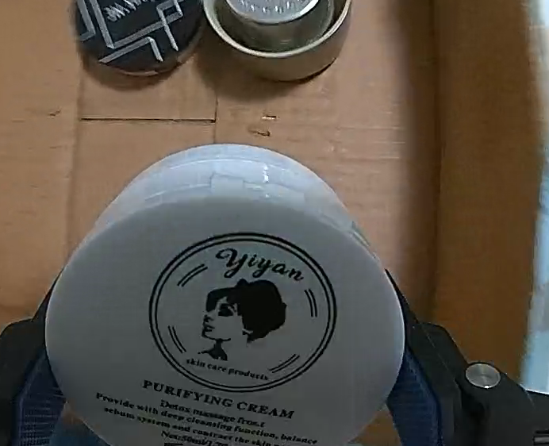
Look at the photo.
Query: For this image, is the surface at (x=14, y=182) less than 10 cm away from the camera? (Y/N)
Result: N
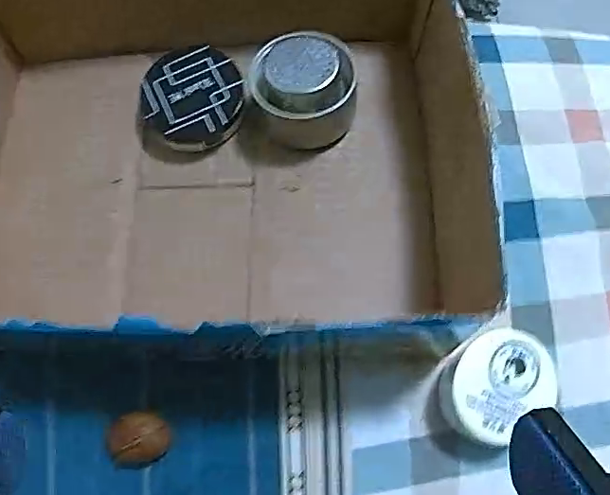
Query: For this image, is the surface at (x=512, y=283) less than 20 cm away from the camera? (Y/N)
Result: N
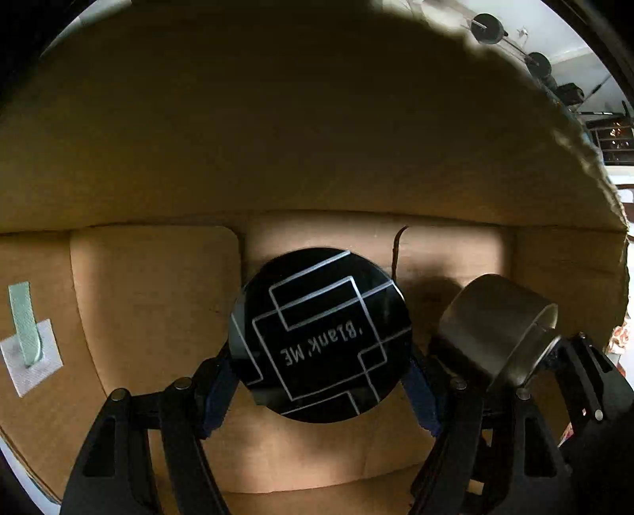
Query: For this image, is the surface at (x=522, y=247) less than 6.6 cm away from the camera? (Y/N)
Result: N
